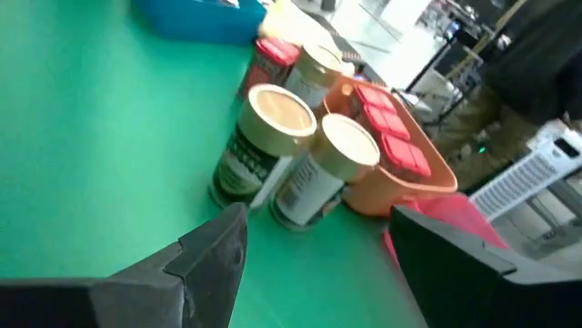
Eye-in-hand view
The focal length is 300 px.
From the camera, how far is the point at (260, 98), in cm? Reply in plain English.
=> The camera sees the point at (260, 98) at a depth of 22.4 centimetres.
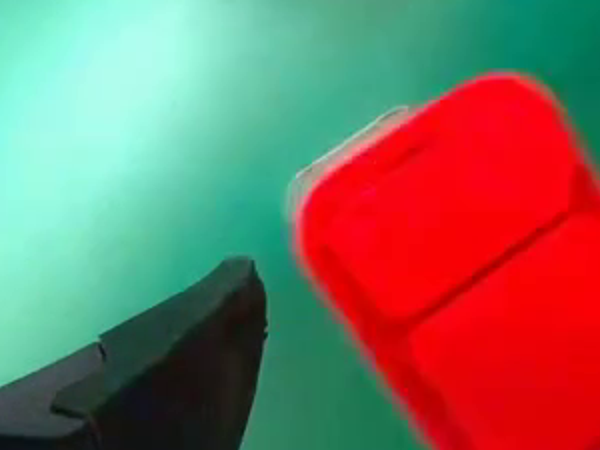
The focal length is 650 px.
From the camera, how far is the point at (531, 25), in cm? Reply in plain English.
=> The camera sees the point at (531, 25) at a depth of 15.6 centimetres.
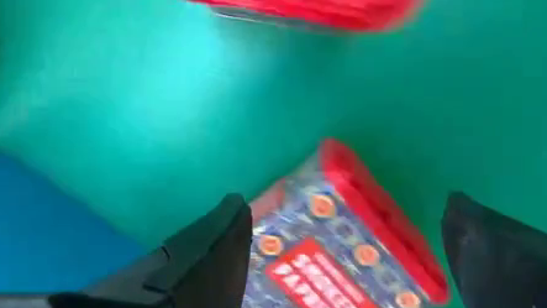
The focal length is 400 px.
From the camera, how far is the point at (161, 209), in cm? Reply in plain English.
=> The camera sees the point at (161, 209) at a depth of 16.2 centimetres.
